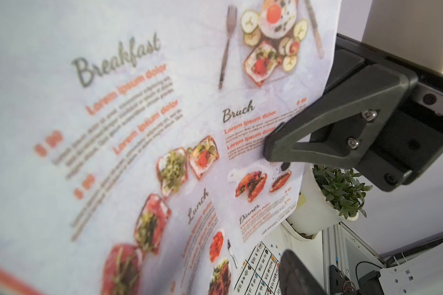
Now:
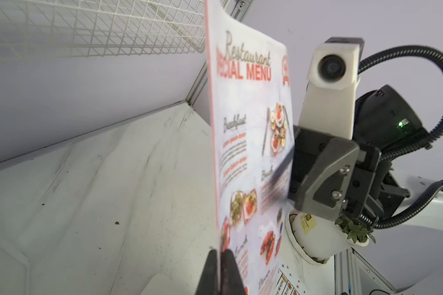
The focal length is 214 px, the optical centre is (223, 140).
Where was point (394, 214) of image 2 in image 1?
moved
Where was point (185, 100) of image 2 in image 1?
hidden
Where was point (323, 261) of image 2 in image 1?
[312, 236]
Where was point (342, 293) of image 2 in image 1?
[330, 266]
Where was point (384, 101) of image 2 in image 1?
moved
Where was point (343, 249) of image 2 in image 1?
[331, 224]
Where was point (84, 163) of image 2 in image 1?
hidden
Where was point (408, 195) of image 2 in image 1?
moved
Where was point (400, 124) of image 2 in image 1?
moved
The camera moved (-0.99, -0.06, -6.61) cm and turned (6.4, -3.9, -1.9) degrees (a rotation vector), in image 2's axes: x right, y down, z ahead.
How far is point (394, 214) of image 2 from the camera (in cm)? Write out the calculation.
In image 1: it moved, so can't triangulate
Depth ~ 27.6 cm
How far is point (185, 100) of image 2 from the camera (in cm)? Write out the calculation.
In image 1: hidden, so can't triangulate
Depth ~ 84.7 cm
